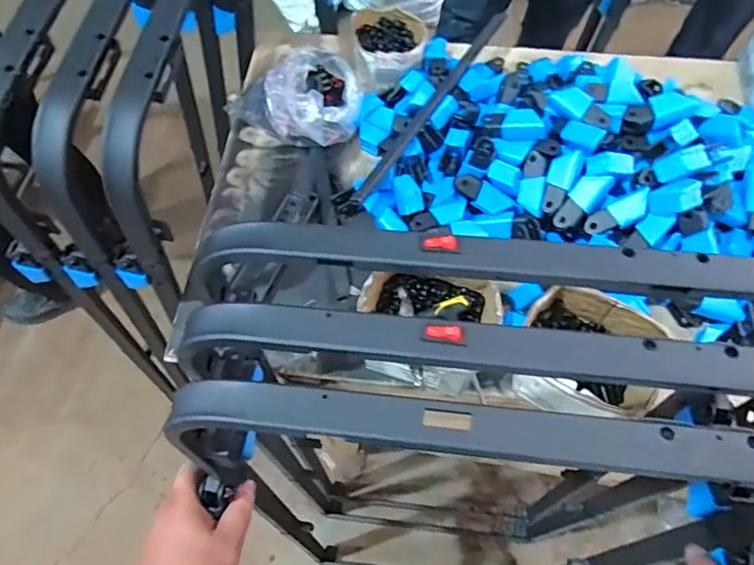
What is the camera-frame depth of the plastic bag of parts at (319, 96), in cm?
79.7
